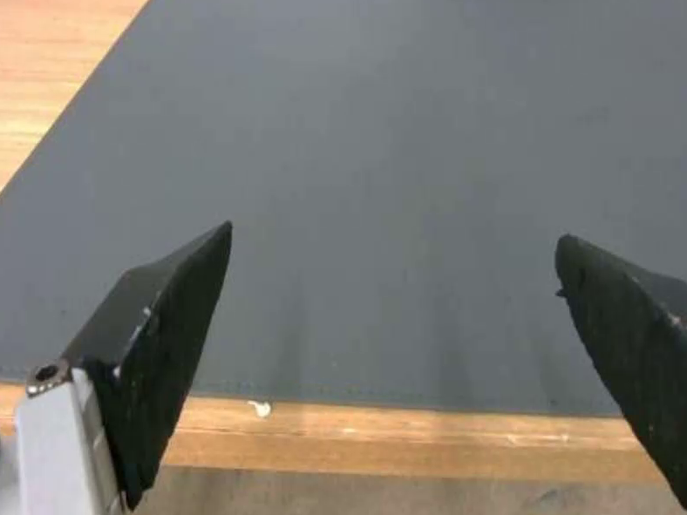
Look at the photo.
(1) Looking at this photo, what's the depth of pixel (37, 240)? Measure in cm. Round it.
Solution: 20
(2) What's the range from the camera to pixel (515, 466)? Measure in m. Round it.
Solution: 0.16
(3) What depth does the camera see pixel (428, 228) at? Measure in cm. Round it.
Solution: 21
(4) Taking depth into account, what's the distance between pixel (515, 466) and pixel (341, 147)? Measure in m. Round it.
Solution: 0.15
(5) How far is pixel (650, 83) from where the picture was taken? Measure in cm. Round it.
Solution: 30
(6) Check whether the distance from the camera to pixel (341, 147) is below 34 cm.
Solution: yes
